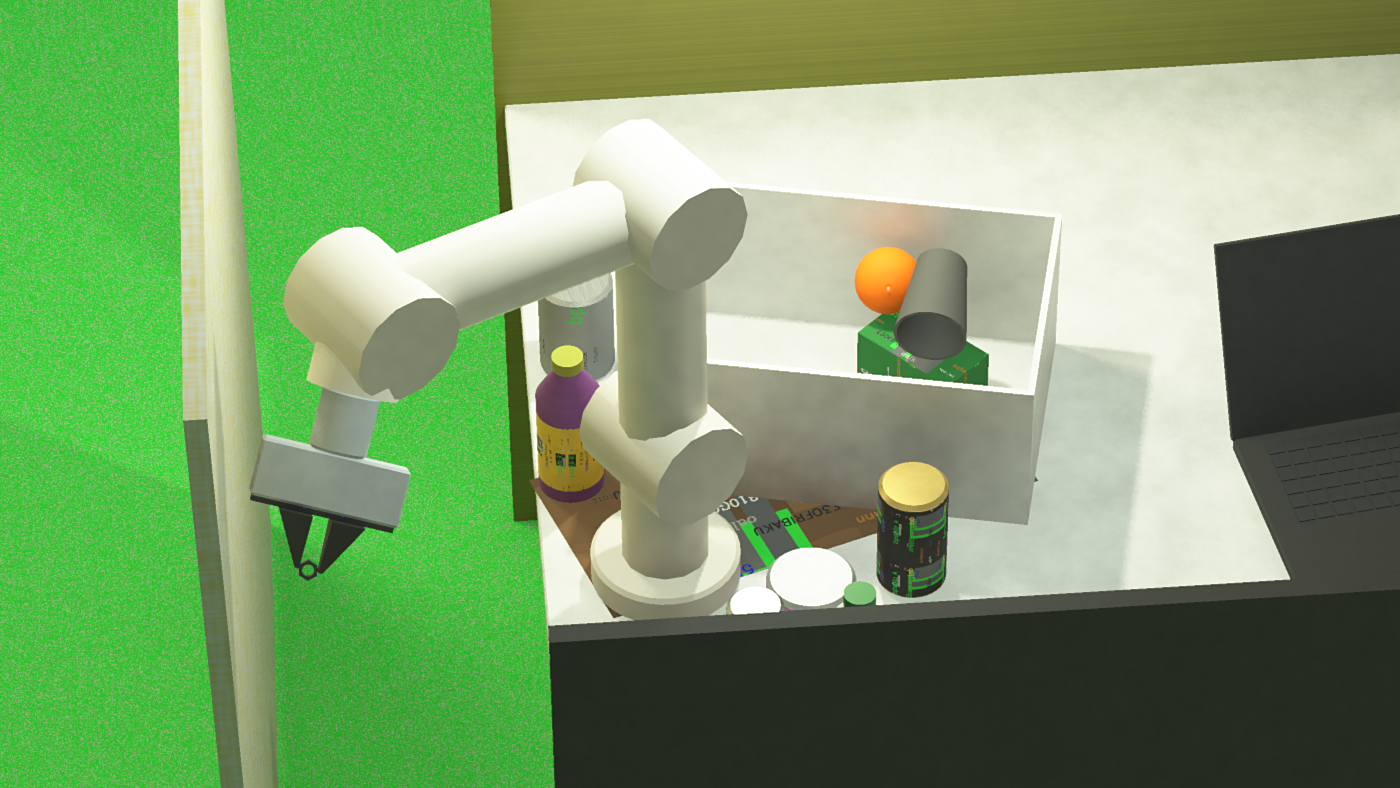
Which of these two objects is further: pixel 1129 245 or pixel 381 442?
pixel 381 442

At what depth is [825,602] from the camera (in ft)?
16.109

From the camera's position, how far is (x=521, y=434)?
5818 millimetres

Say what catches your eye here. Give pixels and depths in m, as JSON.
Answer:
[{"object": "bottle", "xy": [561, 430], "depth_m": 4.994}]

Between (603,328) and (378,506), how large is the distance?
1.858ft

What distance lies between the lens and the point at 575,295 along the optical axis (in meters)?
5.113

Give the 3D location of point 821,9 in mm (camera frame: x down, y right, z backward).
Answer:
(-397, 125, -5440)

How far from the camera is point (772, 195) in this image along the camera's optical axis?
5.136 metres

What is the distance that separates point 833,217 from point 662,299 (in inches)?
19.25

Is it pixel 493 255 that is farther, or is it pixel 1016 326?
pixel 1016 326

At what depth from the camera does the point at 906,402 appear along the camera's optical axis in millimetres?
4947

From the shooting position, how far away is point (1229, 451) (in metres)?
5.105

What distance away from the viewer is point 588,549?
5.012 metres

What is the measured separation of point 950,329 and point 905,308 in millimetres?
64

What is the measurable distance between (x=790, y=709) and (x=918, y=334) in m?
0.679

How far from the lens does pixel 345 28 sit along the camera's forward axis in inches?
257.86

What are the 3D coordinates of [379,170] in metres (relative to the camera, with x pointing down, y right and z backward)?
(-0.269, -0.386, -6.352)

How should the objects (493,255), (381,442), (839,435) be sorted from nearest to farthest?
(493,255) → (839,435) → (381,442)
